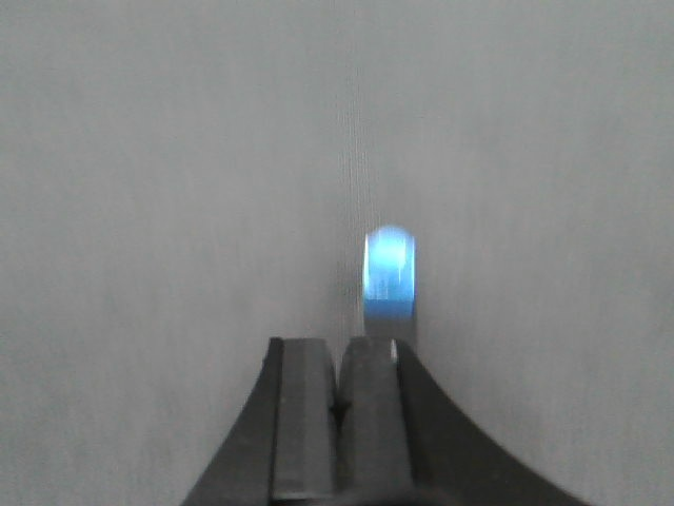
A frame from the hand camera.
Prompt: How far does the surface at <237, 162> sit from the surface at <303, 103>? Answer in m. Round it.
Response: 0.08 m

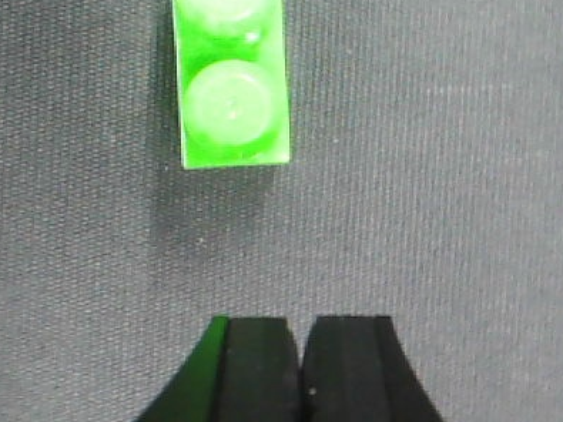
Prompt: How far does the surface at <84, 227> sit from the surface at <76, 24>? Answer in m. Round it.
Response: 0.07 m

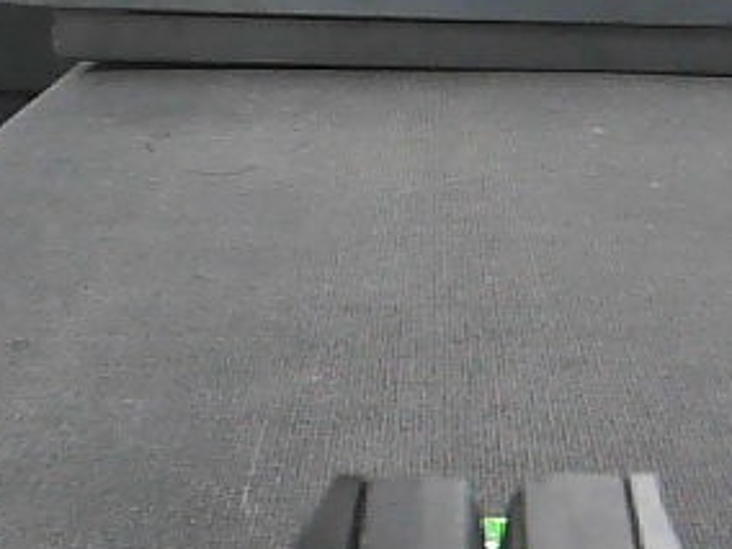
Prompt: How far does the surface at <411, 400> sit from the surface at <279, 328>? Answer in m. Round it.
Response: 0.09 m

